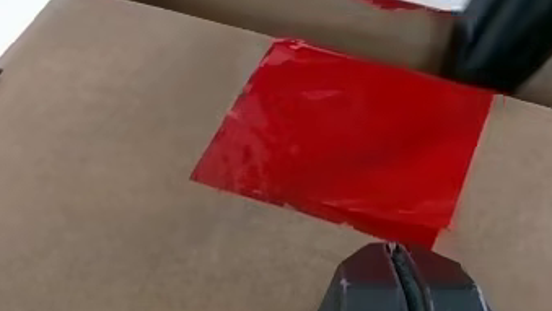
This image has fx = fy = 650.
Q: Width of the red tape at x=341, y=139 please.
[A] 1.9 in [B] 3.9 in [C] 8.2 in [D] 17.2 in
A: [A]
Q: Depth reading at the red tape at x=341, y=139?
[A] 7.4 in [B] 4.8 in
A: [B]
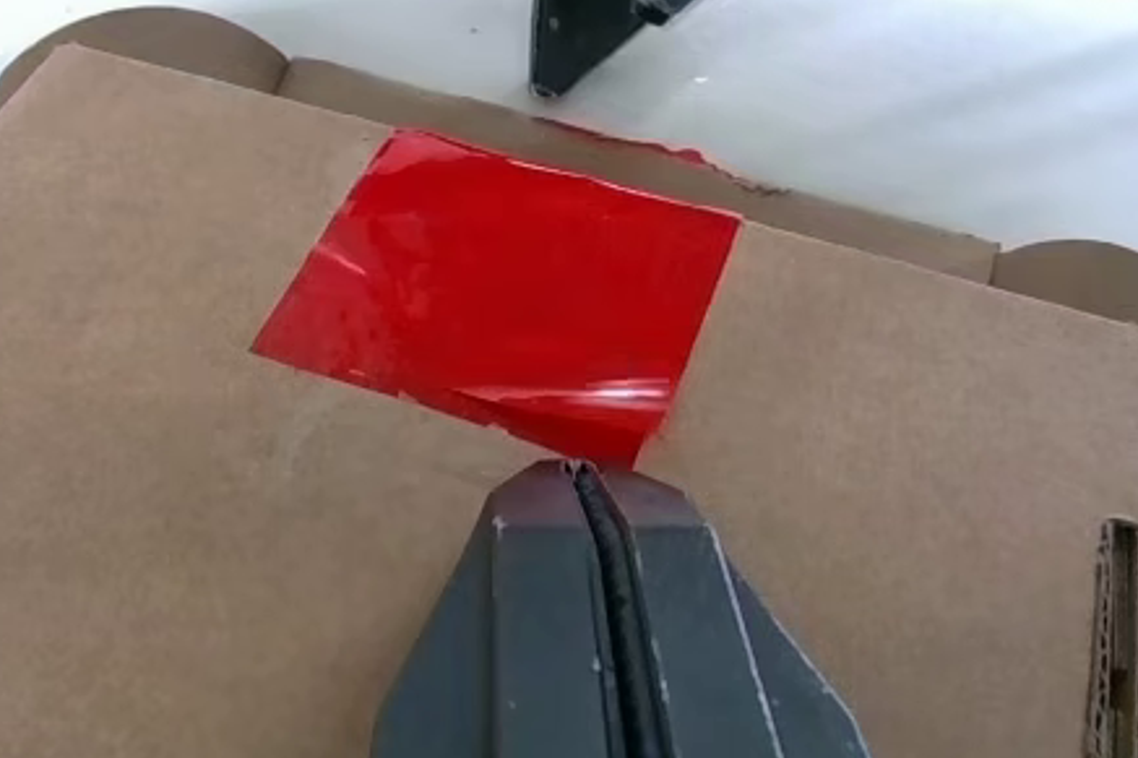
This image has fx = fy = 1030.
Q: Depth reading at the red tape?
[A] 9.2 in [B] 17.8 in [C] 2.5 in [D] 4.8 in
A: [D]
